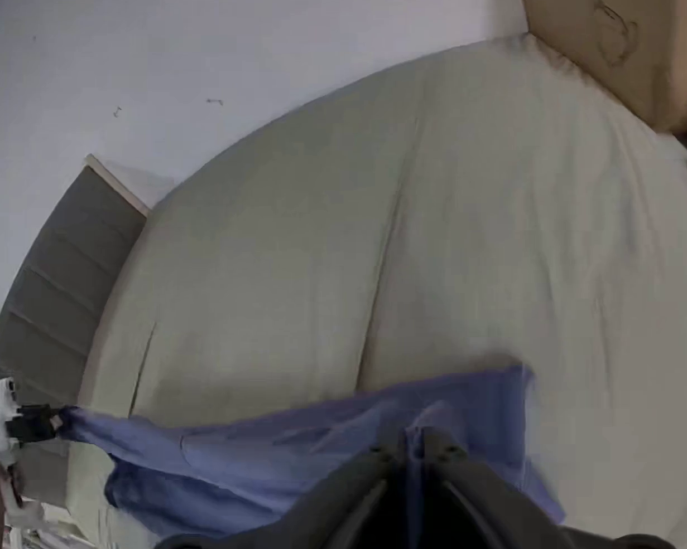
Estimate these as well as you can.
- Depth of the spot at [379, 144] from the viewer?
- 0.528 m
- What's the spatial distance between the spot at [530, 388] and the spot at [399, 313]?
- 0.148 m
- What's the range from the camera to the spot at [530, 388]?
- 0.212 m
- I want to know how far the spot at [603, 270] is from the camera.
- 0.226 m
